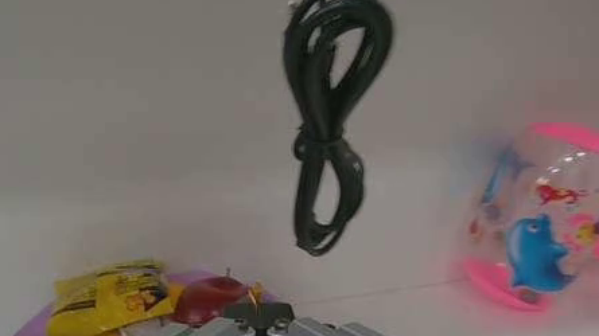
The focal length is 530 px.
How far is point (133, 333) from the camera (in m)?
0.386
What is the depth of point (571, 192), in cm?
43.4
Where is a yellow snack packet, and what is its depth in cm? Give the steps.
Pixel: (119, 295)
Opposite edges: (51, 316), (164, 281)
Size in the image = √((164 - 51)² + (316 - 281)²) = 118 px
Actual size ≈ 8.5 cm
Depth = focal length · actual size / size in the image = 530 · 8.5 / 118 = 38.2 cm
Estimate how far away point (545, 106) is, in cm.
50.2
